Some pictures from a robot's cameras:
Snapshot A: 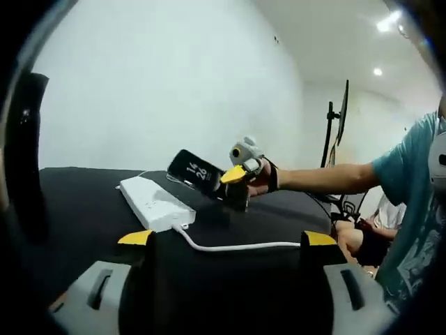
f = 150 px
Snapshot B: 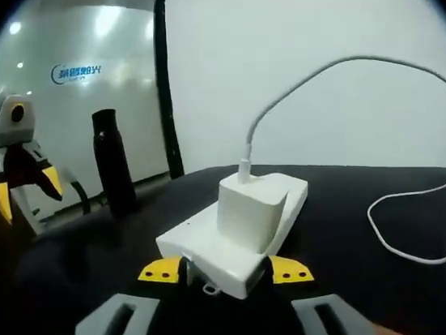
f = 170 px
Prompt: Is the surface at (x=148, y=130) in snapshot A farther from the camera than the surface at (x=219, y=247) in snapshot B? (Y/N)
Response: Y

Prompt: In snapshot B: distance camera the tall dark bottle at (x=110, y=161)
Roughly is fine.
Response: 0.27 metres

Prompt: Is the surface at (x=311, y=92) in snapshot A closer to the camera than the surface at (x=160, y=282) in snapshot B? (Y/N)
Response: N

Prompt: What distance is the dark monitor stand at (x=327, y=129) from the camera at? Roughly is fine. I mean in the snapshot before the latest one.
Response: 0.94 metres

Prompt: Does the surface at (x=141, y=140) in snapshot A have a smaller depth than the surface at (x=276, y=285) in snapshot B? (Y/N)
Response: N

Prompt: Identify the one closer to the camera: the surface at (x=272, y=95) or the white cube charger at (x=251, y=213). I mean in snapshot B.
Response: The white cube charger at (x=251, y=213)

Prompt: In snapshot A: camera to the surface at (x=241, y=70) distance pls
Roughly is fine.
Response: 0.89 metres

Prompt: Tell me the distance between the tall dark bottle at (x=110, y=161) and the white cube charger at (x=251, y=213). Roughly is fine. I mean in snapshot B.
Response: 0.29 metres

